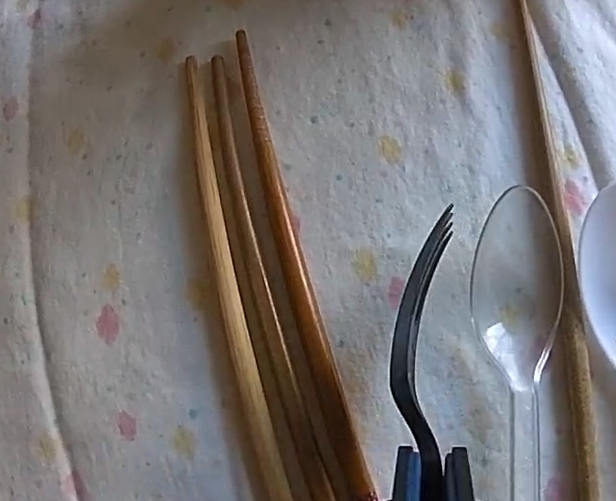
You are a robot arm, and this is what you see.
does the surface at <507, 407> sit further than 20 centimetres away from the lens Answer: no
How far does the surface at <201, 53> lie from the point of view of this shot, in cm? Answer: about 18.0 centimetres
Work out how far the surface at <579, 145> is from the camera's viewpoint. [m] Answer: about 0.163 metres
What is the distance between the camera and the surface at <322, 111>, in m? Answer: about 0.171 metres
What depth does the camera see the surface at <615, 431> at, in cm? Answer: about 14.1 centimetres
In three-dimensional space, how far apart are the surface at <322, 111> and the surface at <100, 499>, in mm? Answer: about 135 millimetres
